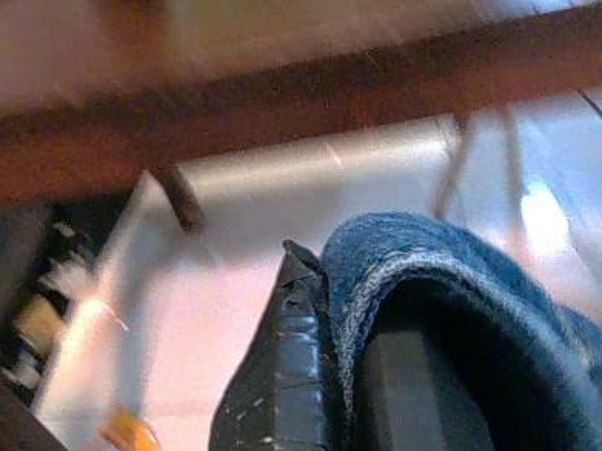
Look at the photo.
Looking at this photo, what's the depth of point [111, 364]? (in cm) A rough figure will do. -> 101 cm
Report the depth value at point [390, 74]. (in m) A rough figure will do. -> 0.30 m
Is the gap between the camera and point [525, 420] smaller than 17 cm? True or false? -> True
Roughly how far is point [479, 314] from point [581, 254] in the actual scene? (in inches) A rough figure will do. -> 39 in
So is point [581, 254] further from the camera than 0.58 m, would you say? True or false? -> True
